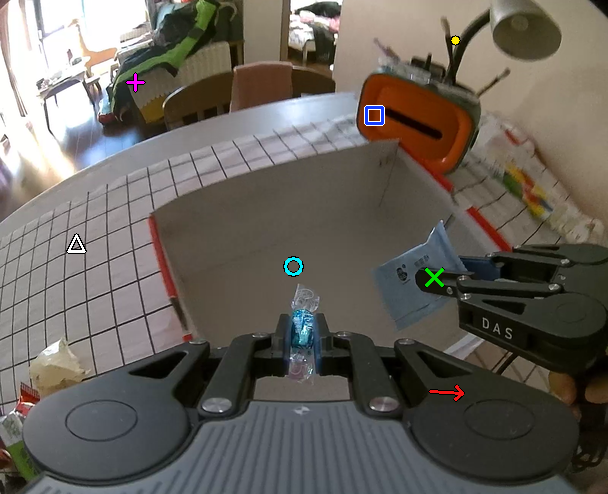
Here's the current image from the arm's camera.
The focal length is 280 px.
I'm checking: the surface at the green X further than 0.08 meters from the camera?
Yep
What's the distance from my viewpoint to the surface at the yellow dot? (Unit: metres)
Approximately 0.555 meters
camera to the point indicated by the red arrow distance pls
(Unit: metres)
Approximately 0.057 meters
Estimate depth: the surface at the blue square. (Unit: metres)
Approximately 0.424 meters
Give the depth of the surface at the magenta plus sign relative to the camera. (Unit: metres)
Approximately 1.272 meters
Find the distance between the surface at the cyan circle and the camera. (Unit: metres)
Approximately 0.319 meters
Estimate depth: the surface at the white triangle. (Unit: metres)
Approximately 0.321 meters
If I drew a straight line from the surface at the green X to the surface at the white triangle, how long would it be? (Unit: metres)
Approximately 0.444 meters
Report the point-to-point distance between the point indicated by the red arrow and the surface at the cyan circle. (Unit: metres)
Approximately 0.267 meters
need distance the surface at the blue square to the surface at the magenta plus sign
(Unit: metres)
Approximately 1.617 meters
